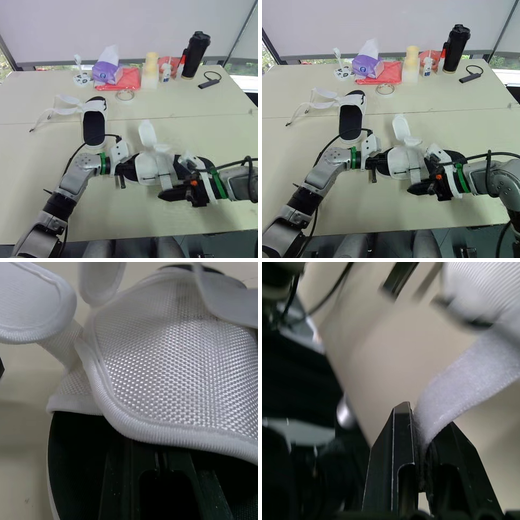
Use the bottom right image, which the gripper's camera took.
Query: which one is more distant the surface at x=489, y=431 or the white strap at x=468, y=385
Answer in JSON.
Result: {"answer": "surface at x=489, y=431"}
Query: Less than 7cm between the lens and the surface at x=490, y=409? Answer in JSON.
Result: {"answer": false}
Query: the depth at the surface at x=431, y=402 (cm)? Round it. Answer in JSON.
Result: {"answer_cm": 7}
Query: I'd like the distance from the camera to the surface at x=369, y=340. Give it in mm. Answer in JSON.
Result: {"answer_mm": 201}
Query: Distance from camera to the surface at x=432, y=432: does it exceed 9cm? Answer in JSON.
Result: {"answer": false}
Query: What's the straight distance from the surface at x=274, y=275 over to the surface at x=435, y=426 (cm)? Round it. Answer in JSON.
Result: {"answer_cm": 23}
